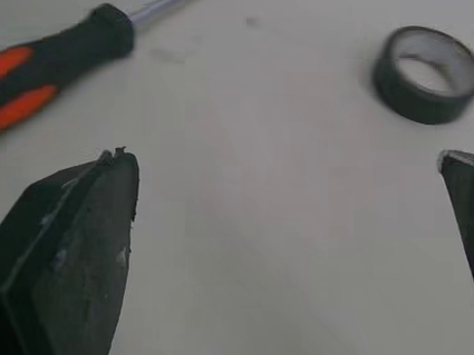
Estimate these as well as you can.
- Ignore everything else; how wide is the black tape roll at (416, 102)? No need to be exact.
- 0.05m
